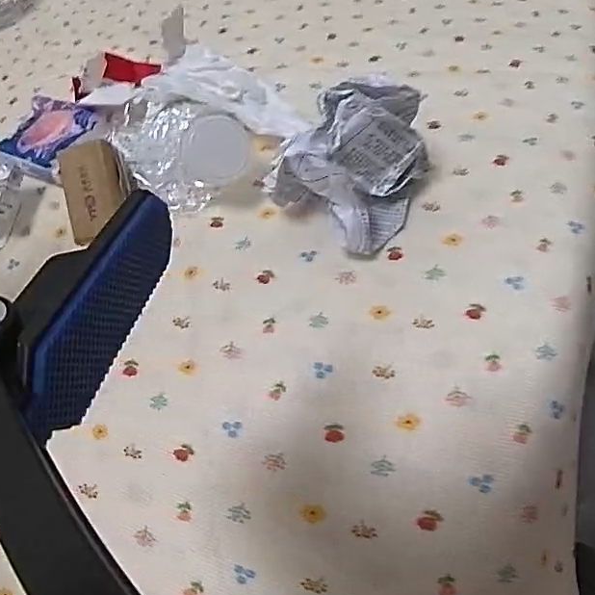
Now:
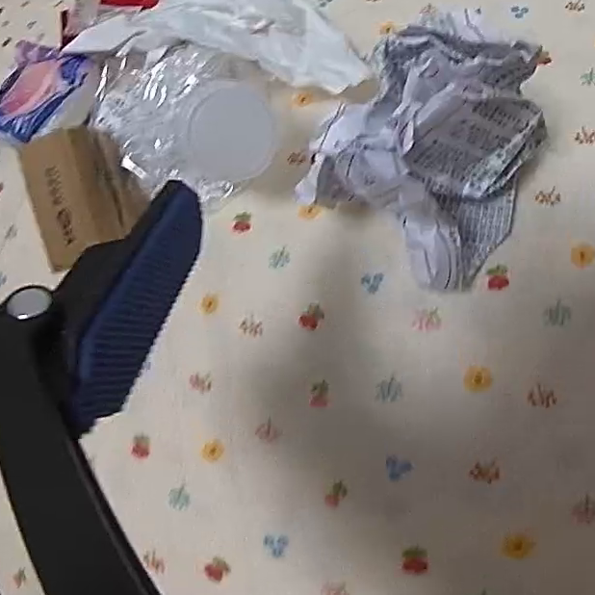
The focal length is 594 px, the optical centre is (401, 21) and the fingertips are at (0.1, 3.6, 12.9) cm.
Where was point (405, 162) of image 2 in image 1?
[335, 161]
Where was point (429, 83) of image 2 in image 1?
[351, 110]
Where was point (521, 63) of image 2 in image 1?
[413, 100]
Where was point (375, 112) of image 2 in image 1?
[316, 135]
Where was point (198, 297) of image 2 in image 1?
[181, 269]
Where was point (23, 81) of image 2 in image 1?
[41, 123]
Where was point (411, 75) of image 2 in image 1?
[340, 106]
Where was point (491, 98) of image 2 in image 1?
[389, 119]
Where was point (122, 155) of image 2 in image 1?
[131, 170]
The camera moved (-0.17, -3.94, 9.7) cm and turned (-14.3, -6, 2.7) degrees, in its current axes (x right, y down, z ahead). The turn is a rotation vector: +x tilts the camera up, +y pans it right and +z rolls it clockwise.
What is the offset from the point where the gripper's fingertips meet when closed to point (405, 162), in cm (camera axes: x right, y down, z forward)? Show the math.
Same point in image 1: (335, 161)
Lens distortion: small
With the camera's turn undone = (335, 161) rotated by (14.3, 6, -2.7) degrees = (402, 11)
Disparity in y = 11 − 162 = -151 px
Pixels from centre = 11 − 21 = -10 px
Depth = (focal length × move down − pixels from centre × move ahead) / disparity = (594 × (-3.94) − (-10) × 9.7) / (-151) = (-2340.36 − (-97)) / (-151) = -2243.36 / (-151) = 14.9 cm
Right of the camera = (x − centre x) × depth / focal length = (405 − 401) × 14.9 / 594 = 0.1 cm
Down from the camera = (y − centre y) × depth / focal length = (162 − 21) × 14.9 / 594 = 3.5 cm
From the fingertips = (right, down, depth) − fingertips = (0.1, 3.5, 14.9) − (0.1, 3.6, 12.9) = (0.0, -0.1, 2.0) cm
Between the fingers? no
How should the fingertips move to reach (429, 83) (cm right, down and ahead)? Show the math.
Same point in image 1: (351, 110)
Lens distortion: small
With the camera's turn undone = (351, 110) rotated by (14.3, 6, -2.7) degrees = (414, -38)
Disparity in y = -38 − 83 = -121 px
Pixels from centre = -38 − 21 = -59 px
Depth = (focal length × move down − pixels from centre × move ahead) / disparity = (594 × (-3.94) − (-59) × 9.7) / (-121) = (-2340.36 − (-572.3)) / (-121) = -1768.06 / (-121) = 14.6 cm
Right of the camera = (x − centre x) × depth / focal length = (429 − 401) × 14.6 / 594 = 0.7 cm
Down from the camera = (y − centre y) × depth / focal length = (83 − 21) × 14.6 / 594 = 1.5 cm
From the fingertips = (right, down, depth) − fingertips = (0.7, 1.5, 14.6) − (0.1, 3.6, 12.9) = (0.6, -2.1, 1.7) cm
Between the fingers? no
